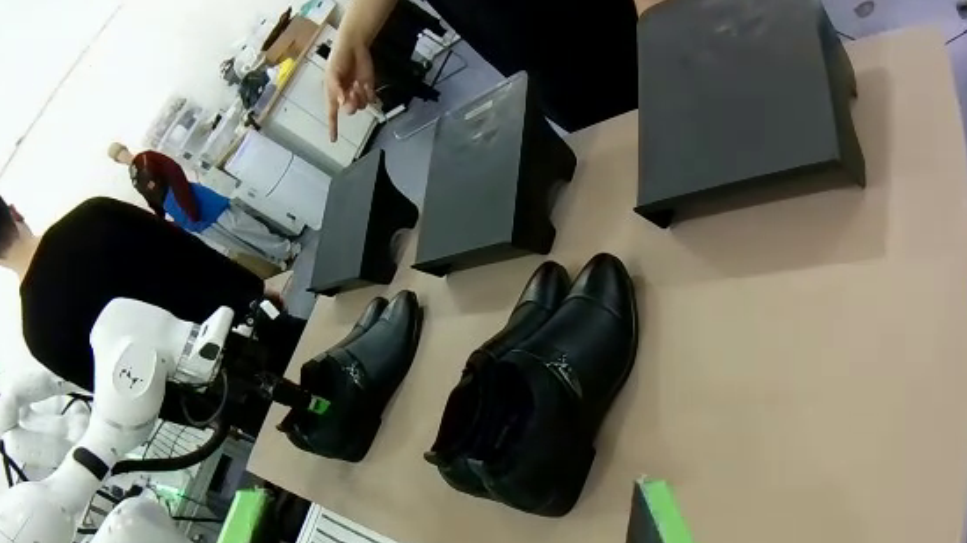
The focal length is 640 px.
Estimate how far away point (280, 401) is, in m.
0.873
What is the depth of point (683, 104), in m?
0.553
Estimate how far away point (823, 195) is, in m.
0.481
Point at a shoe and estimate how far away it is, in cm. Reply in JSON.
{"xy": [359, 373], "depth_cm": 88.7}
